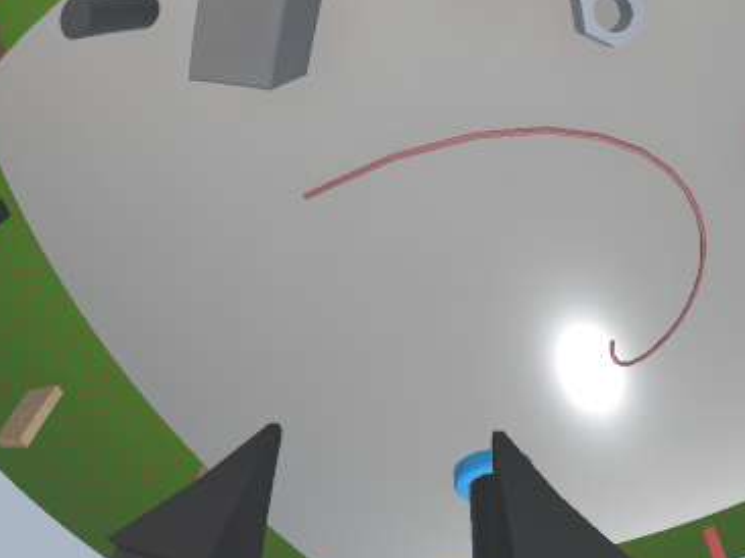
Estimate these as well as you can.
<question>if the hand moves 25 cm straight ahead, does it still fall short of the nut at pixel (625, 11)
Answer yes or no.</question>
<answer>no</answer>
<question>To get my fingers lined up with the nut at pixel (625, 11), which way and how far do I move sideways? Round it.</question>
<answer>It's 12 cm to the right.</answer>
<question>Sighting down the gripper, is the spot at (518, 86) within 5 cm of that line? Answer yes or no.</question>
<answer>no</answer>
